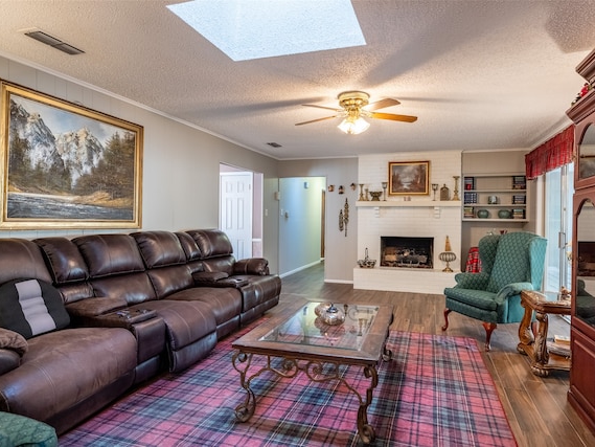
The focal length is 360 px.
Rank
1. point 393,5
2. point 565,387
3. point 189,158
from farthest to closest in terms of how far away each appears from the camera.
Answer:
1. point 189,158
2. point 565,387
3. point 393,5

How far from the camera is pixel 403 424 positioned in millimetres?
2123

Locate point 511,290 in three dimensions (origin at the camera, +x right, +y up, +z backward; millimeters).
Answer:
(2035, -634, -3337)

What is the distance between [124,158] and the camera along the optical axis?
3851mm

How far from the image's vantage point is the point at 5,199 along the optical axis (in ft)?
9.16

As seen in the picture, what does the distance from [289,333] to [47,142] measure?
2537mm

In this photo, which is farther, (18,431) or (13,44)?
(13,44)

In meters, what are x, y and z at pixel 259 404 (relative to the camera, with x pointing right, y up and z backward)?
(-0.25, -1.19, -2.39)

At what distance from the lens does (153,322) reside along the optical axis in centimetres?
263

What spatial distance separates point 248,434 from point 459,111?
12.1 ft

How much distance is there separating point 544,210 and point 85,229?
6.03 metres

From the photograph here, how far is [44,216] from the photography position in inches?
121

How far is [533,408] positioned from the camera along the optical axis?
7.57 feet

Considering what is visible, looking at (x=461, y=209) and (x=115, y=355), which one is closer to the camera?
(x=115, y=355)

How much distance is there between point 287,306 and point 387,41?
3621 mm

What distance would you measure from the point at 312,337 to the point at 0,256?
2.15m

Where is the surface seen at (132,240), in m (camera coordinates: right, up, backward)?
(-1.60, -0.16, -3.58)

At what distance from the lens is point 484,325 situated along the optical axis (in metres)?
3.44

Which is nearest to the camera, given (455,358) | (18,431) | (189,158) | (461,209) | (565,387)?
(18,431)

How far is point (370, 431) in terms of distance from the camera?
1970 millimetres

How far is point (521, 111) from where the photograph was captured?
3.86 m

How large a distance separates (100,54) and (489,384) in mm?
3804
